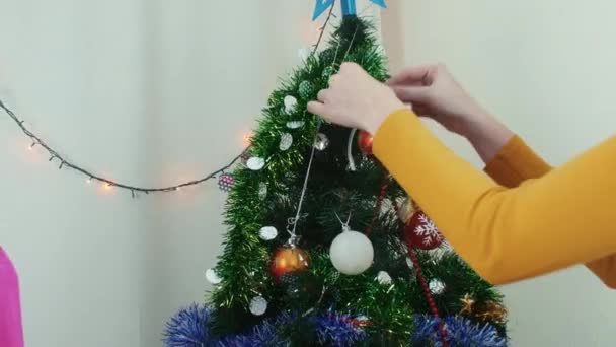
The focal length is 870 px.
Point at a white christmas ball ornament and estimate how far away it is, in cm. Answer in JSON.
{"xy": [352, 253], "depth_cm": 126.2}
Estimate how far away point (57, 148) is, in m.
1.751
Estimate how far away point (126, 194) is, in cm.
186.7
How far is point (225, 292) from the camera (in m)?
1.375
